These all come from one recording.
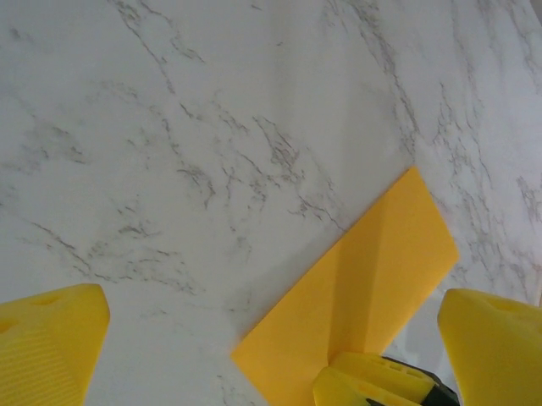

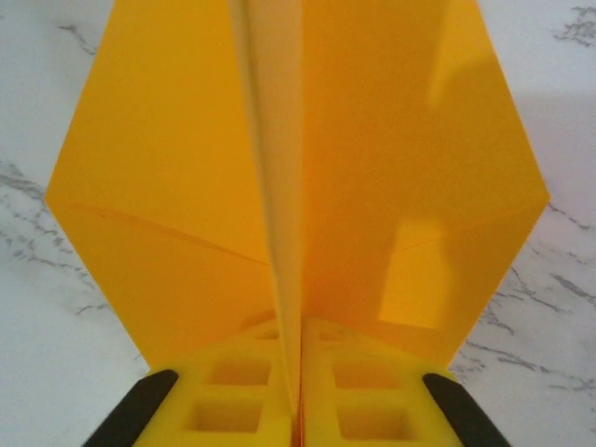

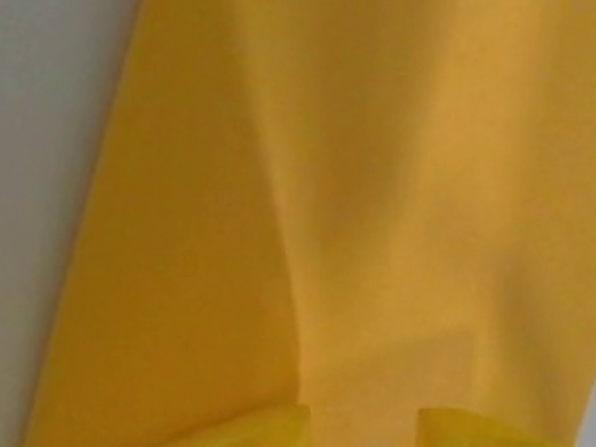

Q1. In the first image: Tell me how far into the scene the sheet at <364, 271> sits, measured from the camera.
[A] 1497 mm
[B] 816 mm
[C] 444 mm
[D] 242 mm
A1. D

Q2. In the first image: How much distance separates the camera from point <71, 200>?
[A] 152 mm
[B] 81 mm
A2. A

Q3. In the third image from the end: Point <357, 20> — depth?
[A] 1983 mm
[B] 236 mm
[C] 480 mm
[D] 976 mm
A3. B

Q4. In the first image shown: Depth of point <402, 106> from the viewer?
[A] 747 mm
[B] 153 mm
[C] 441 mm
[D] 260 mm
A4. D

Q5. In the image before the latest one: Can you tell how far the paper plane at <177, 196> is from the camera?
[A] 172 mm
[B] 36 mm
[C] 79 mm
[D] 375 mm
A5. C

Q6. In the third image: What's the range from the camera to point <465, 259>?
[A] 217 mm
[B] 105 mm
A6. B

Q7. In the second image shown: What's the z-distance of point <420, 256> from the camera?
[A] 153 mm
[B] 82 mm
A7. B

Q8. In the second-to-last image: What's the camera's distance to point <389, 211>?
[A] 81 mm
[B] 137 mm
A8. A

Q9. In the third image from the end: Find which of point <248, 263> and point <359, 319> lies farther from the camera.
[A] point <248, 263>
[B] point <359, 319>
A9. B

